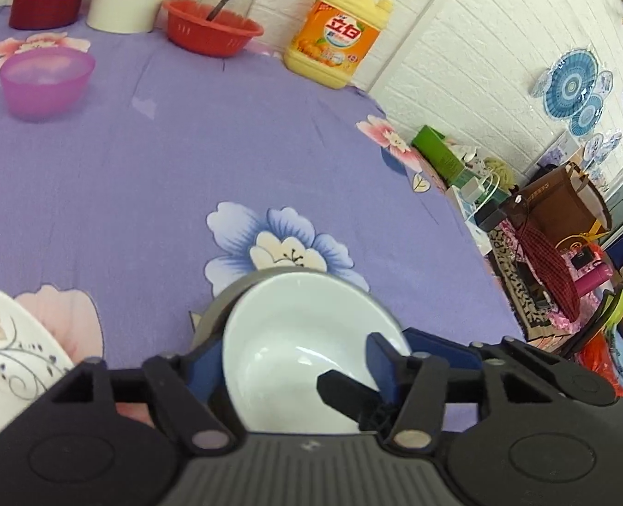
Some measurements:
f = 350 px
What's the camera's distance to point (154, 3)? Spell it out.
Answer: forty-one centimetres
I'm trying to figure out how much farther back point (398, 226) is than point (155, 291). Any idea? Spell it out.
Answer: nineteen centimetres
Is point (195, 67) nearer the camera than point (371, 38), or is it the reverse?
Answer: point (195, 67)
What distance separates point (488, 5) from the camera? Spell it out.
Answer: sixty-two centimetres
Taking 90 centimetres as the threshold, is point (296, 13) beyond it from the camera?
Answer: no
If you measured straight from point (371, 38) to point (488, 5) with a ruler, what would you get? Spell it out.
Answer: forty centimetres
